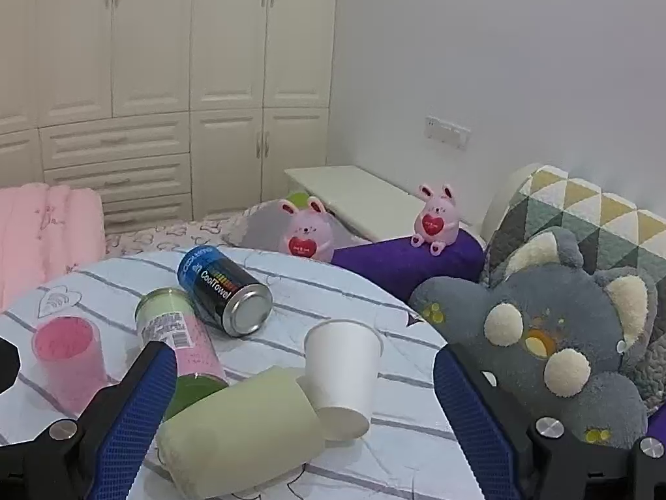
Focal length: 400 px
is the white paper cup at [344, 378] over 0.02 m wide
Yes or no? yes
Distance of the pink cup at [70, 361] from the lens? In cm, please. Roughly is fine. about 27 cm
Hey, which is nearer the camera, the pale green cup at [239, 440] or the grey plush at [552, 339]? the pale green cup
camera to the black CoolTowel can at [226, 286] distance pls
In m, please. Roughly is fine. about 0.41 m
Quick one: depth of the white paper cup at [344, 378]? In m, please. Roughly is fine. about 0.30 m
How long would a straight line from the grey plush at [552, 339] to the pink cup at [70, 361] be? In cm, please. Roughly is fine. about 77 cm
